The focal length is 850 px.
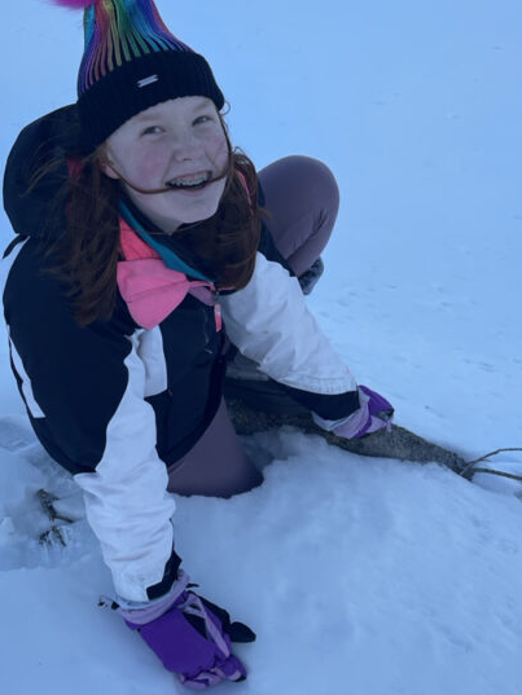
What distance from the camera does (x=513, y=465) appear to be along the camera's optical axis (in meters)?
2.27

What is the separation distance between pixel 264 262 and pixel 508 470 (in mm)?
918

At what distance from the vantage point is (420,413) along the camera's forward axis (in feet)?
8.08

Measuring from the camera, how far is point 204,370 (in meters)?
1.75

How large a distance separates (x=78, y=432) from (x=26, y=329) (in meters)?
0.19

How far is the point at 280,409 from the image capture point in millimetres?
2115

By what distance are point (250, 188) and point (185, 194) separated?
309 millimetres

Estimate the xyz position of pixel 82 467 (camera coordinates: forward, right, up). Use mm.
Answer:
(1456, -303, -203)

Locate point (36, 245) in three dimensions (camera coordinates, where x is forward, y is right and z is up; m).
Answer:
(1.43, -0.38, 0.17)

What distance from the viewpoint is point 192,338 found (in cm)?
162

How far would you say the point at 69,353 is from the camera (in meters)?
1.38

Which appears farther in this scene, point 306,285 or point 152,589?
point 306,285

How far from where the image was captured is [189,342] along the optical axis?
5.29ft

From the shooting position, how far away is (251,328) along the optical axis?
1871 millimetres

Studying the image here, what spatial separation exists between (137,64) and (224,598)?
1002 millimetres

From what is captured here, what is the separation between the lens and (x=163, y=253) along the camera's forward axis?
4.84 feet

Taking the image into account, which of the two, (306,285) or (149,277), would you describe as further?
(306,285)

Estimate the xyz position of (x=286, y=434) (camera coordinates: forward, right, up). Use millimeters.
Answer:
(2127, 63, -213)

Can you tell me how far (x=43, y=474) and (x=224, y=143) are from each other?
2.74 feet

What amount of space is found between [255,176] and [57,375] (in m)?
0.63
